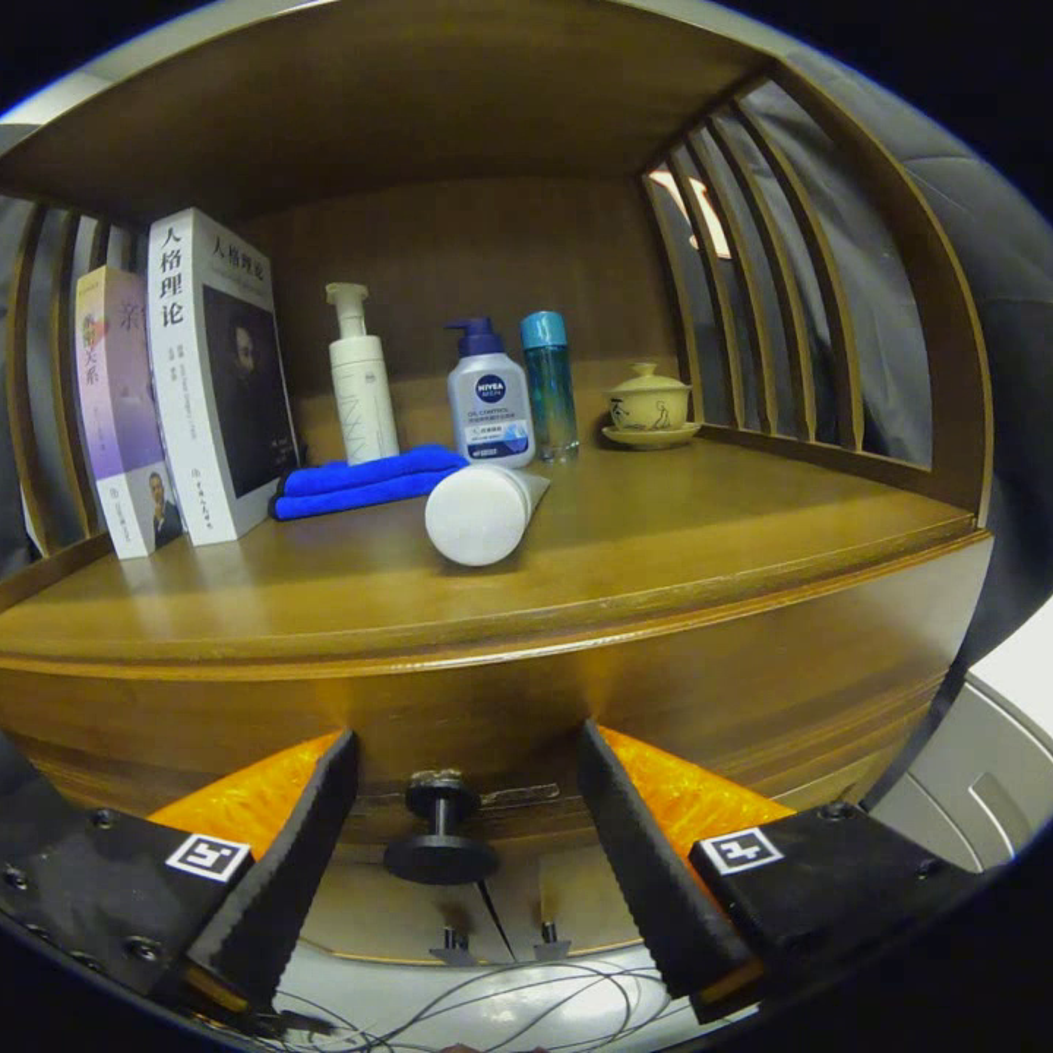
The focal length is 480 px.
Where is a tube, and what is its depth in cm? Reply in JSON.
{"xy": [483, 512], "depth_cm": 16.7}
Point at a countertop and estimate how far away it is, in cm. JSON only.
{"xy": [693, 557], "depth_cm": 15.9}
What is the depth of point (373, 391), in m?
0.352
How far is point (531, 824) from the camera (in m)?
0.151
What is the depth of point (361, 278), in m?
0.401
